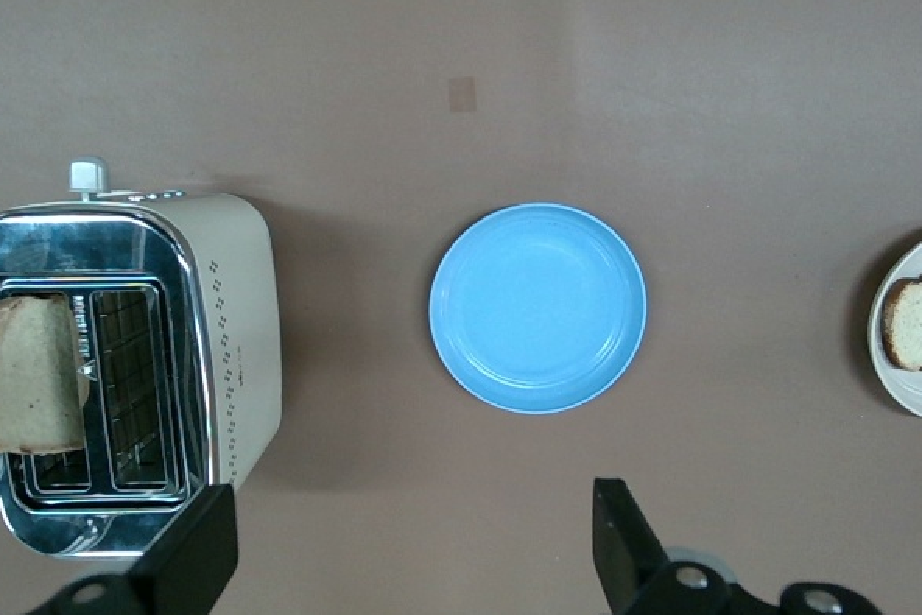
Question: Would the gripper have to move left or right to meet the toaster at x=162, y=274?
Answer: Left.

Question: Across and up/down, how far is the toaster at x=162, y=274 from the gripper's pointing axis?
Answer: Left: 17.6 cm; up: 3.8 cm.

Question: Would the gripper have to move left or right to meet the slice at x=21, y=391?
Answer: Left.

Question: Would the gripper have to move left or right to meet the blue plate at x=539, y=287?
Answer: Right.

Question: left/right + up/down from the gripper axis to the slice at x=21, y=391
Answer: Left: 26.0 cm; down: 3.3 cm.

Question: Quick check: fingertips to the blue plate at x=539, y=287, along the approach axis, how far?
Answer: About 40.1 cm.

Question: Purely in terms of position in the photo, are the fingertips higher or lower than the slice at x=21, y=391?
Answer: Lower.

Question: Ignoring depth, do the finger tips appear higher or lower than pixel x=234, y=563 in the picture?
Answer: Higher.

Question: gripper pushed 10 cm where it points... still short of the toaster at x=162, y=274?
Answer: Yes.

